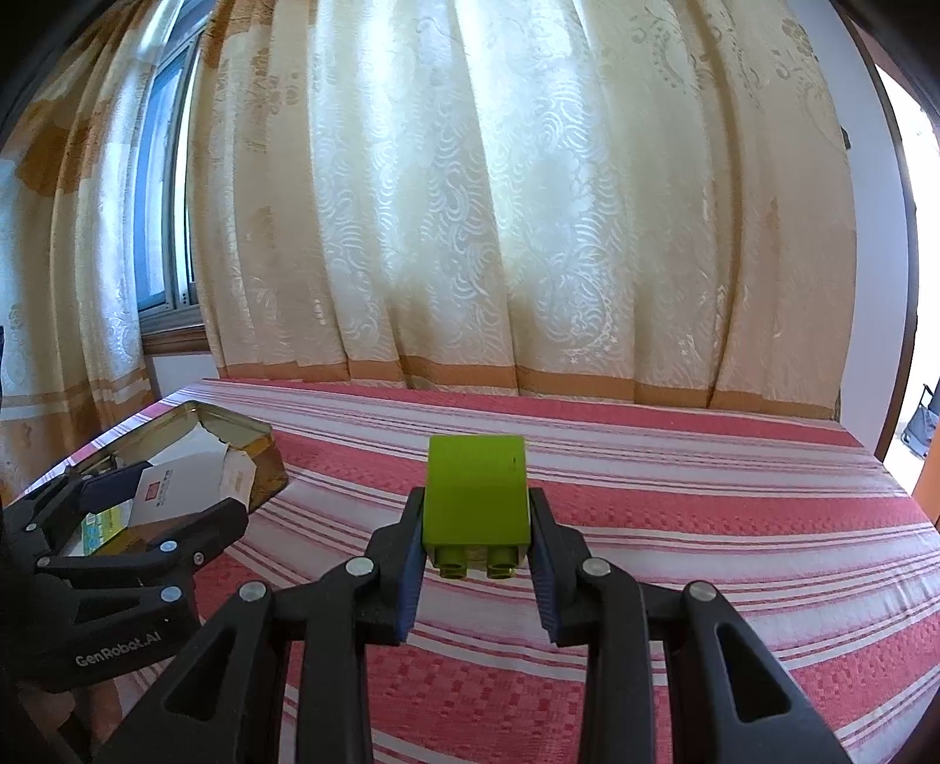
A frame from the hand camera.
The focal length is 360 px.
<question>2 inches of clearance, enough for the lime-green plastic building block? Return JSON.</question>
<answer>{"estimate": true}</answer>
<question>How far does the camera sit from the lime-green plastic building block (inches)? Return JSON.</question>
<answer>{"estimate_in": 4.2}</answer>
